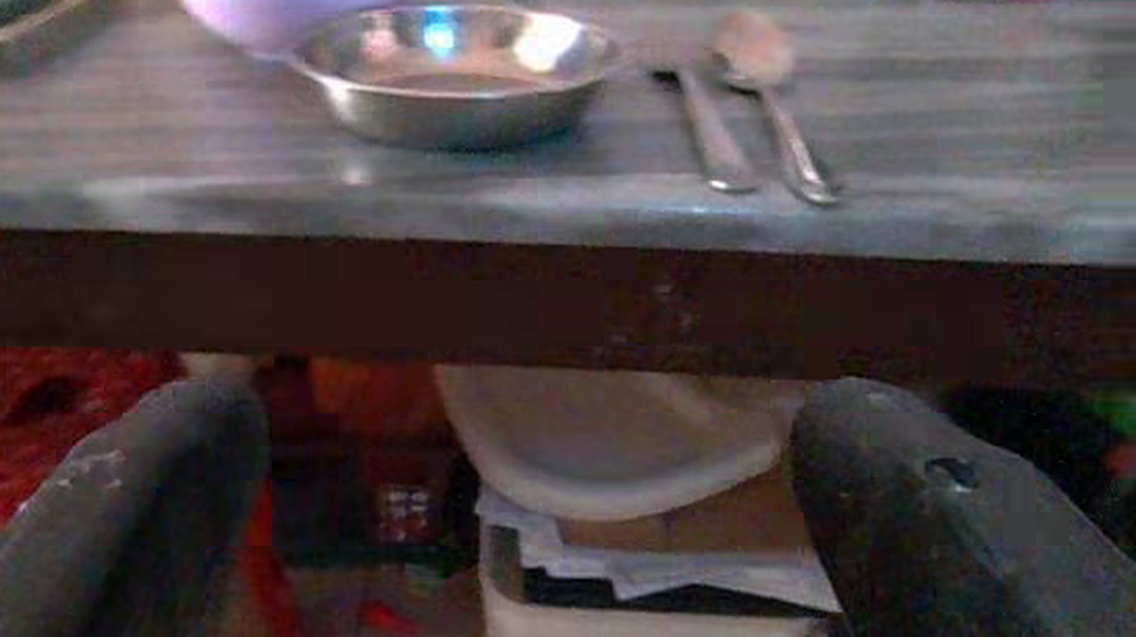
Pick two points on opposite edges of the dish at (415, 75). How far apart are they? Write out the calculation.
True size: about 12.1 cm
Opposite edges: (297, 71), (600, 82)
Apparent size = sqrt((600 - 297)^2 + (82 - 71)^2) = 303 px
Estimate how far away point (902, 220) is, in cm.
30.0
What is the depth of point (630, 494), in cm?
77.3
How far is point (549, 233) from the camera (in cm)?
30.2
